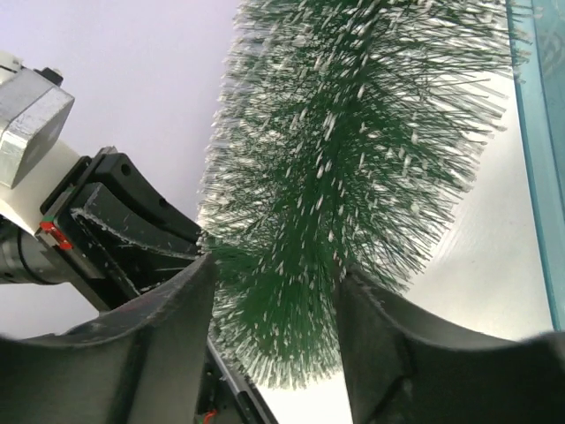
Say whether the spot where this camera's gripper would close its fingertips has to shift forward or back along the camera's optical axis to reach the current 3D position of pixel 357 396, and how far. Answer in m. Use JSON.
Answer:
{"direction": "back", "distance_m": 0.047}

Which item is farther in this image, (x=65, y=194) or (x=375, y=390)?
(x=65, y=194)

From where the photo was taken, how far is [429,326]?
0.08m

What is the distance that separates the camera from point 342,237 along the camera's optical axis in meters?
0.14

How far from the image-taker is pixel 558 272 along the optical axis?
7.15 inches

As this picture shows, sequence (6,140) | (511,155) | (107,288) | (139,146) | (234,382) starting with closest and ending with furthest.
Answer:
(6,140)
(107,288)
(511,155)
(234,382)
(139,146)

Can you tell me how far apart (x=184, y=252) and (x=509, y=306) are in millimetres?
244

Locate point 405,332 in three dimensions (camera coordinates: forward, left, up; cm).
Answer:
(7.2, -2.6, -2.5)

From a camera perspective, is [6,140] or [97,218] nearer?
[6,140]

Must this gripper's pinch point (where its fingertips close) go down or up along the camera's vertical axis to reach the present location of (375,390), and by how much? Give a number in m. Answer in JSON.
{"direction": "down", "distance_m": 0.023}

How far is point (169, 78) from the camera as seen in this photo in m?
0.59

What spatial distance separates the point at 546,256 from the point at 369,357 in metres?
0.16

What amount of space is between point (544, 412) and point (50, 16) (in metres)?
0.63

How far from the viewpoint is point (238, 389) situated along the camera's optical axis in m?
0.46

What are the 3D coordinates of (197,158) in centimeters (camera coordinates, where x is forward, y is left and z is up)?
(67.6, 16.6, 11.0)

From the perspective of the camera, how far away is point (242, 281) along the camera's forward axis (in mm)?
153

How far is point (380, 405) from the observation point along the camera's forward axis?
0.08m

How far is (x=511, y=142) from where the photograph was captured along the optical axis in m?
0.28

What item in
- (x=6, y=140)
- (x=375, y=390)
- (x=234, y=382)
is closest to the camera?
(x=375, y=390)

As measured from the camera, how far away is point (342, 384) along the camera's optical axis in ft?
1.15

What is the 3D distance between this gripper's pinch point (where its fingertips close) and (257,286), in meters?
0.01

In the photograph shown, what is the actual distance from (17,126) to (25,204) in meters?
0.05

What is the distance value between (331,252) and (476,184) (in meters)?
0.22

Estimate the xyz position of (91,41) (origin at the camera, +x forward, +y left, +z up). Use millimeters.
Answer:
(508, 284, 258)

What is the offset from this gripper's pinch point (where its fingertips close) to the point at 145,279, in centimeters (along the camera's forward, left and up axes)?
(7.0, 8.4, -2.1)

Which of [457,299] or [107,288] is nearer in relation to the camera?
[107,288]

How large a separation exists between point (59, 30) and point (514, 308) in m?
0.63
